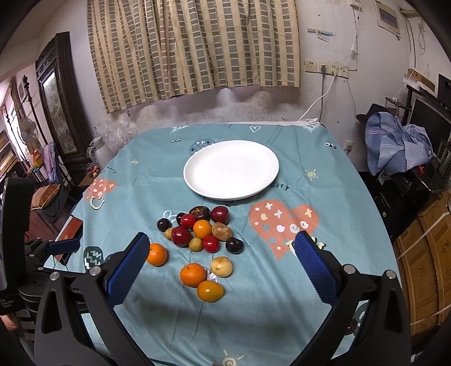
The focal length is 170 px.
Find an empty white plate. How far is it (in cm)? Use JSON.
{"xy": [231, 168], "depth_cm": 48.9}
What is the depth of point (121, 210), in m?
0.42
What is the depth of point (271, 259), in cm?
28.4
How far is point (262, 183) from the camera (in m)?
0.42
